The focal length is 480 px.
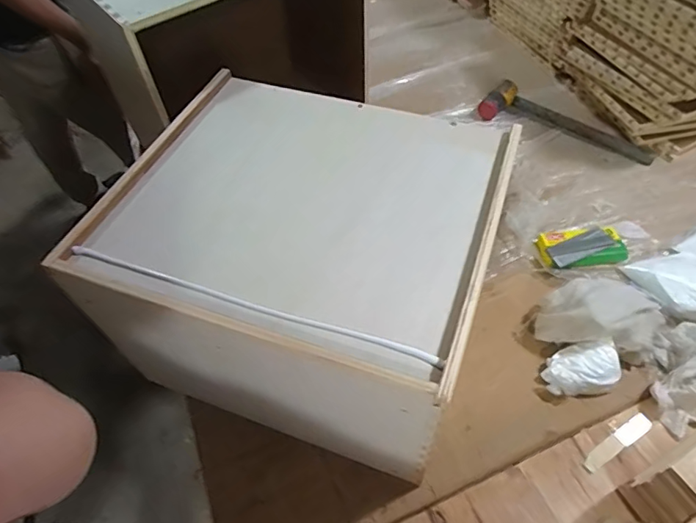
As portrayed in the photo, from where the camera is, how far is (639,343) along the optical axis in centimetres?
62.3

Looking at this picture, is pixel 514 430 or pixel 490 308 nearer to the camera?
pixel 514 430

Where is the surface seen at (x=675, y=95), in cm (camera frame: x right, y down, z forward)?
(54.0, -27.3, 78.5)

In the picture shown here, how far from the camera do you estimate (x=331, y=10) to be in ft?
2.509

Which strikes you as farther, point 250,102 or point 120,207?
point 250,102

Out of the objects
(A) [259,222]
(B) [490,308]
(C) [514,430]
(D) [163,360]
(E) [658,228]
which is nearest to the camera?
(A) [259,222]

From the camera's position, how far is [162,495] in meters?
1.240

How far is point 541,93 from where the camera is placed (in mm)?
1044

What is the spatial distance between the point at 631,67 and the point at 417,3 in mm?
643

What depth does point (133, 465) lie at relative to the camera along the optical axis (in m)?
1.256

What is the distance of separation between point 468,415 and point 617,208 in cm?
47.2

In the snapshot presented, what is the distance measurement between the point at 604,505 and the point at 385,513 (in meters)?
0.254

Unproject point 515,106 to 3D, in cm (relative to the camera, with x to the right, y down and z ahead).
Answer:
(33.9, -31.4, 96.5)

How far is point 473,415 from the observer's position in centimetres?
61.3

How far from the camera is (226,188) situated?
50.3 centimetres

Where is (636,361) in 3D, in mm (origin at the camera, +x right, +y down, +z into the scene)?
(388, 134, 640)

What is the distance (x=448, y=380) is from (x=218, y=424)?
372 mm

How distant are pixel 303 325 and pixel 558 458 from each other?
0.387 meters

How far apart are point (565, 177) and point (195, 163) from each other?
0.672 m

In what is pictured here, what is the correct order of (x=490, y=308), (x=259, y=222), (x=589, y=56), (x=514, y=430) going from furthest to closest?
(x=589, y=56) > (x=490, y=308) > (x=514, y=430) > (x=259, y=222)

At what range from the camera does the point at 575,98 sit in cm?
102.3

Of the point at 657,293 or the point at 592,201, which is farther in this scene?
the point at 592,201

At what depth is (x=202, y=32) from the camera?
2.242ft
